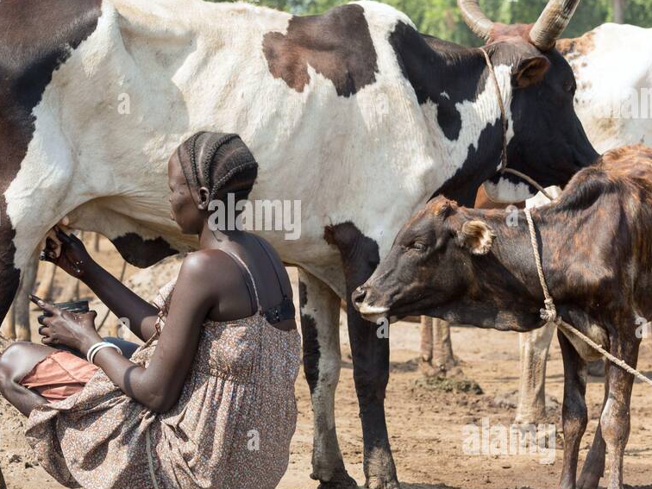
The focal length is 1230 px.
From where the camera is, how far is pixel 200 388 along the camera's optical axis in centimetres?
460

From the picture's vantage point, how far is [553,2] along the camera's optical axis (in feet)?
21.0

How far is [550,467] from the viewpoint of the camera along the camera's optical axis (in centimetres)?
707

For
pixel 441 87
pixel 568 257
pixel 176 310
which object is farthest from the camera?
pixel 441 87

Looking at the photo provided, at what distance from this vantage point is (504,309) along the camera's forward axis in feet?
17.8

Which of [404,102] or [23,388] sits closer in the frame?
[23,388]

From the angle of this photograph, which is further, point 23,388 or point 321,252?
point 321,252

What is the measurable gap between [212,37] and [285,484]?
2421 mm

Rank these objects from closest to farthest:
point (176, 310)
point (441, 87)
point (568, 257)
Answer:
1. point (176, 310)
2. point (568, 257)
3. point (441, 87)

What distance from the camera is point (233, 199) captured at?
4.71 m

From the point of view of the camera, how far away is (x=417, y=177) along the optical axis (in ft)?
19.6

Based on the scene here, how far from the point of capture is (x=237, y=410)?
181 inches

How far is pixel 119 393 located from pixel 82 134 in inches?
48.2

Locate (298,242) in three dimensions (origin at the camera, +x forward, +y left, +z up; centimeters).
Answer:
(586, 13, 1)

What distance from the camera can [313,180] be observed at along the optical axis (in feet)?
18.9

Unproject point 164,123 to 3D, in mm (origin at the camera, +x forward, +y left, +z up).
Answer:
(5345, 703, 526)

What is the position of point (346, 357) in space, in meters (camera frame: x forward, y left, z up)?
(10.80, -0.18, -0.99)

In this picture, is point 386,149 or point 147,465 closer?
point 147,465

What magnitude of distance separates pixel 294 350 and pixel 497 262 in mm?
1060

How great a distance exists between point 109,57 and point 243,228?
0.93 meters

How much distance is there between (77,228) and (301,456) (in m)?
2.22

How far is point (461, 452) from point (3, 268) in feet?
11.1

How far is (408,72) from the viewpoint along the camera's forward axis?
6125mm
